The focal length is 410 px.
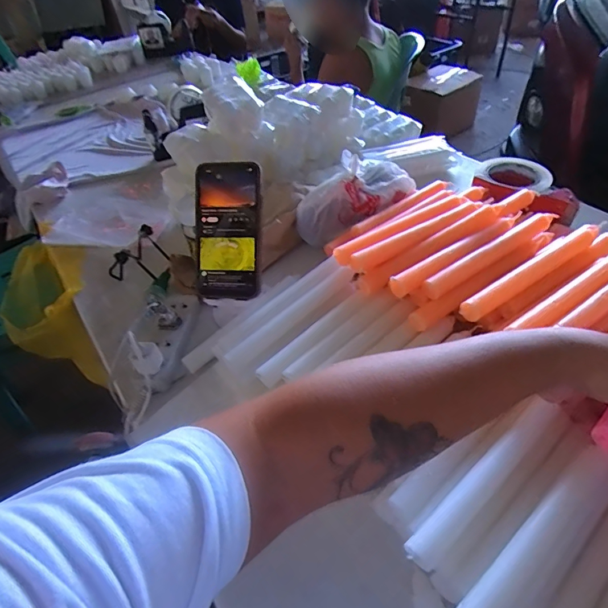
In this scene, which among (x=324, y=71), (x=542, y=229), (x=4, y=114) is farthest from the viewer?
(x=4, y=114)

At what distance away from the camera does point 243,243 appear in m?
0.489

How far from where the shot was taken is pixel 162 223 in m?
0.757

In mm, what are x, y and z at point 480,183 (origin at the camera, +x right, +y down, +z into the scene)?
(288, -197, 669)

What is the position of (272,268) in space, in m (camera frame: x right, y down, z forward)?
(-0.049, -0.054, 0.634)

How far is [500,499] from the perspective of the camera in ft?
1.073

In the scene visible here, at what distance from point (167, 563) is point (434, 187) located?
63.9cm

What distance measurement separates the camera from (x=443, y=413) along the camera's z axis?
261 millimetres

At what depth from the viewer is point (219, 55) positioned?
2471 mm

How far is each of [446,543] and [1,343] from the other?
1.070 m

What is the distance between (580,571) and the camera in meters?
0.313

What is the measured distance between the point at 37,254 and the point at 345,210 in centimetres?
64.5

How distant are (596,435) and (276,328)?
12.33 inches

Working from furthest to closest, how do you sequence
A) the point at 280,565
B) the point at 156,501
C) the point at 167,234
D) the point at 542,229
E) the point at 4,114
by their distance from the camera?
1. the point at 4,114
2. the point at 167,234
3. the point at 542,229
4. the point at 280,565
5. the point at 156,501

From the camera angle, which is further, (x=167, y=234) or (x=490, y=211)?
(x=167, y=234)

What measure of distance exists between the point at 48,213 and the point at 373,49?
3.344 ft

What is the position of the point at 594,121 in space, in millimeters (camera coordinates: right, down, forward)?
(670, -422, 945)

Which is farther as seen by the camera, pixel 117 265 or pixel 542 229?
pixel 117 265

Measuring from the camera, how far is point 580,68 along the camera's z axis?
103.4cm

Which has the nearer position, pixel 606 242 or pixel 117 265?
pixel 606 242

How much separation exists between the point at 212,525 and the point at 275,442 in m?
0.054

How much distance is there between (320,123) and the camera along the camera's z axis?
758 mm

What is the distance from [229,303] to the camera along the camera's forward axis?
515 mm
